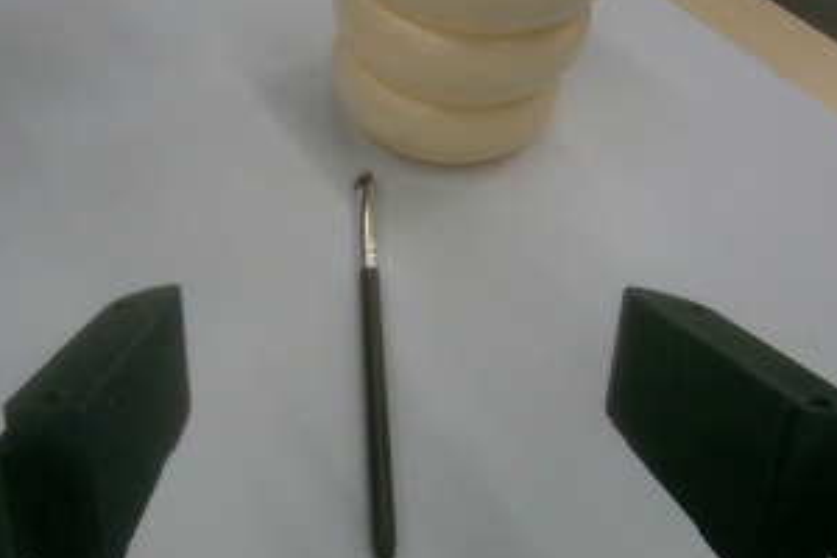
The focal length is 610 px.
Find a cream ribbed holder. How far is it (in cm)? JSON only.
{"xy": [458, 15], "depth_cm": 20.2}
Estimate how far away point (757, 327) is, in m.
0.233
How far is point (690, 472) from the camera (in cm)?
8.0
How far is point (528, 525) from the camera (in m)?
0.189
